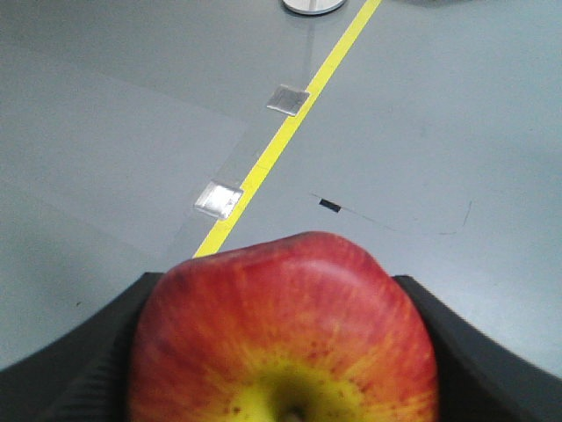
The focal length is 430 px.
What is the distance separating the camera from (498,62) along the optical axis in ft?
4.882

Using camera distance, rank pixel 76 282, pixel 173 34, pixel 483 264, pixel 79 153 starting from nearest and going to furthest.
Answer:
pixel 483 264
pixel 76 282
pixel 79 153
pixel 173 34

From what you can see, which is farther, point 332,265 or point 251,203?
point 251,203

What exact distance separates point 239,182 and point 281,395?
127.9cm

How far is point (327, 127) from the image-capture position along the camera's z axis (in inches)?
56.53

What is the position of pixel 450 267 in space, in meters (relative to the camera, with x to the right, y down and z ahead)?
(0.441, 0.186, 1.128)

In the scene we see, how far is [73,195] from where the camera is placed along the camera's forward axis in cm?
141.0

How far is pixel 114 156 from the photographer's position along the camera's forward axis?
148.0 centimetres

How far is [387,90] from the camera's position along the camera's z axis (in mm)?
1489

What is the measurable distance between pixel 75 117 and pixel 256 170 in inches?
29.44

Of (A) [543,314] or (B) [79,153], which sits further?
(B) [79,153]

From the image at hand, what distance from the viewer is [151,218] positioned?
132.6cm

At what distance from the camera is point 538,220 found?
3.828 feet

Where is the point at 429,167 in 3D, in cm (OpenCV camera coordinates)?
(44.6, -8.5, 129.9)

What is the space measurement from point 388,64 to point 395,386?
5.225 ft

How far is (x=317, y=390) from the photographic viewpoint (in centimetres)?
8.6

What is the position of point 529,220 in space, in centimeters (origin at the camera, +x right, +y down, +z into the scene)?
(66.5, 6.5, 117.0)

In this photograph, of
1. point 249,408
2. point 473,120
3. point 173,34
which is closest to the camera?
point 249,408

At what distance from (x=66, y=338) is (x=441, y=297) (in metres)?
1.046

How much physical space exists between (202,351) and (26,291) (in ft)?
4.530

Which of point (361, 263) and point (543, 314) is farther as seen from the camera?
point (543, 314)

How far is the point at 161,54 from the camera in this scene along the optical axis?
1.746 meters

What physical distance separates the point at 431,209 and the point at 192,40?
1165mm
